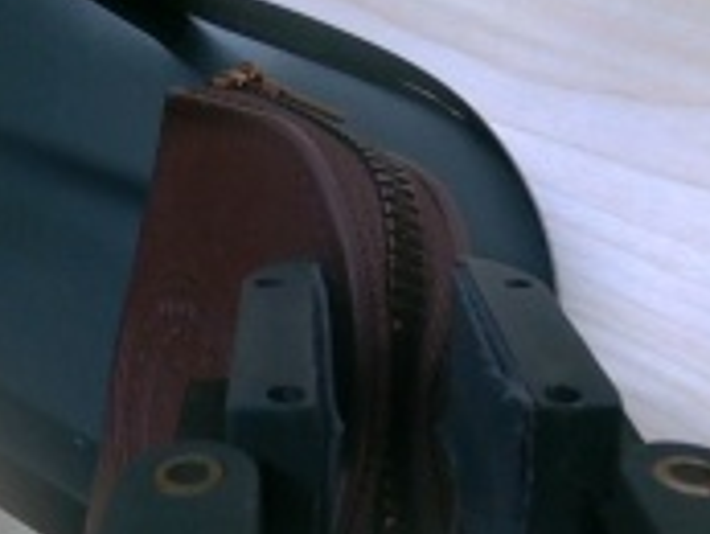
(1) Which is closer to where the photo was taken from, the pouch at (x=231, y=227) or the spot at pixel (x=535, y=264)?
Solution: The pouch at (x=231, y=227) sits closer.
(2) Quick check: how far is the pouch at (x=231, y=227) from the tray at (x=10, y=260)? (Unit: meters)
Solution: My estimate is 0.163 m.
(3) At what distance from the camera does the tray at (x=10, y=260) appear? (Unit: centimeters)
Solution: It's about 27.7 cm away.
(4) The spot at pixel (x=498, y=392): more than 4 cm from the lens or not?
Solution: yes
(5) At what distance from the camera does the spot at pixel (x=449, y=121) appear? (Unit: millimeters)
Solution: That's 242 mm.
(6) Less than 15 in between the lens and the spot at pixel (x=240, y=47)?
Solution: yes
